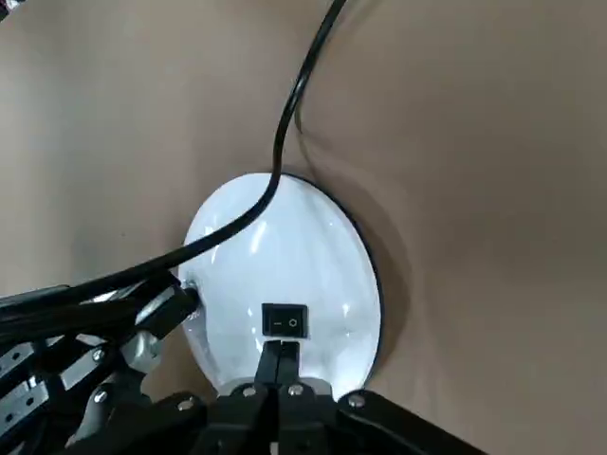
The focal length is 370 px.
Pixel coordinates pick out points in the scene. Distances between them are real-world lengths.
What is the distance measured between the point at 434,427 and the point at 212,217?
0.539ft

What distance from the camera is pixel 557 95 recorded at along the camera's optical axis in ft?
0.465

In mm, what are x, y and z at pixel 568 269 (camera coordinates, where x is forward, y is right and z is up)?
(144, 104, -16)

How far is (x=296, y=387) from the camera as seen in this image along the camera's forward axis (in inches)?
4.36

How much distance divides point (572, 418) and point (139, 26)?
1.089 ft

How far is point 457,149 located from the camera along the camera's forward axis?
16.1 centimetres

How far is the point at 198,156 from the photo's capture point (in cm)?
23.6

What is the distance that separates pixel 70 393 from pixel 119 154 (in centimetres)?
17.8

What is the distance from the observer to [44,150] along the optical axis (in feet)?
1.085

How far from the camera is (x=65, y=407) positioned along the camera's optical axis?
15.8 cm

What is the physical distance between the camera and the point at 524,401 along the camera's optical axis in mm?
154

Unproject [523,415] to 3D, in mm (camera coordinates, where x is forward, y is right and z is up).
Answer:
(155, 93, -79)

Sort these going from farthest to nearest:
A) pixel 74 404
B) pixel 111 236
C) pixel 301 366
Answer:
pixel 111 236 → pixel 301 366 → pixel 74 404

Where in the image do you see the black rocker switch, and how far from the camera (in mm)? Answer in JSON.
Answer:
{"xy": [285, 322], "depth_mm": 196}

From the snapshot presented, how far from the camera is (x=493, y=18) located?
5.93 inches

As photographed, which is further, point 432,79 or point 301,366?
point 301,366

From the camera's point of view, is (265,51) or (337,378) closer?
(337,378)

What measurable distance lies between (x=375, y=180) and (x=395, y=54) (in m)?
0.059
